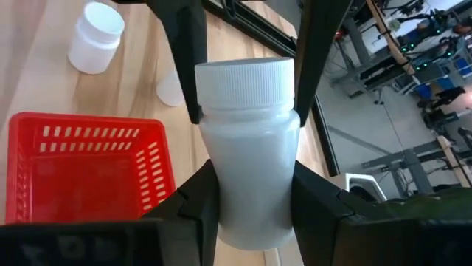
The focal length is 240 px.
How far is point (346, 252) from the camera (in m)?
0.059
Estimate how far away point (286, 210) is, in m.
0.090
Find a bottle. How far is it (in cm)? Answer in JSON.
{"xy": [249, 123], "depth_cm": 7.5}
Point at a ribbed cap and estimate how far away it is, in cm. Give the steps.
Location: (246, 83)
Endpoints: (197, 87), (293, 80)
Size in pixels = sqrt((293 - 197)^2 + (87 - 80)^2) = 96 px
Real size: about 3.1 cm
Depth = focal length * real size / size in pixels = 240 * 3.1 / 96 = 7.8 cm
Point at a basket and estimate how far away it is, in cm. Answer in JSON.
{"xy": [89, 174], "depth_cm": 22.7}
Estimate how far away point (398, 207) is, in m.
0.246
